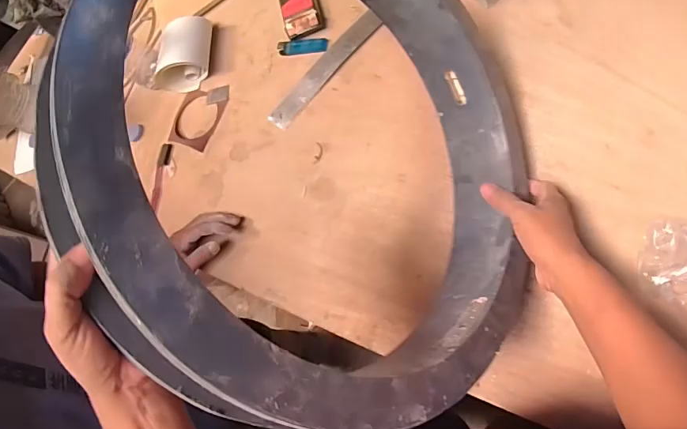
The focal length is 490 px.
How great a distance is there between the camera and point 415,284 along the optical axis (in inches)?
24.52

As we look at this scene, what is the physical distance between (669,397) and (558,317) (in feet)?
0.741

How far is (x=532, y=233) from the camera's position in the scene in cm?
45.5

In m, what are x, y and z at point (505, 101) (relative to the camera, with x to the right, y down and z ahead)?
(0.189, -0.143, 0.558)

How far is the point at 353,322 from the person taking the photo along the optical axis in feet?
2.062

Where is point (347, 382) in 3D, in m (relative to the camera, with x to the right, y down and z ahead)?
(0.001, 0.108, 0.301)

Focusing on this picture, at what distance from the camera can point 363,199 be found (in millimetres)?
660

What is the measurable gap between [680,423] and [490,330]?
0.195m

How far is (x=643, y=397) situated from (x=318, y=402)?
275mm

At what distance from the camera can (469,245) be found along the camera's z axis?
0.526 metres

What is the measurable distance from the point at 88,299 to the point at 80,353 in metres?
0.033

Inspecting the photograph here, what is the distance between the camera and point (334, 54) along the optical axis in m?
0.718

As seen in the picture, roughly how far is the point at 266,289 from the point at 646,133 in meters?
0.561

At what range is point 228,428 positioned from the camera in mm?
751

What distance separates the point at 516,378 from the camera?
0.546m

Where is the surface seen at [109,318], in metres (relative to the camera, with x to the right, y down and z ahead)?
(-0.147, 0.056, 0.274)

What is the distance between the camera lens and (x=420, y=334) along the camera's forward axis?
461 mm
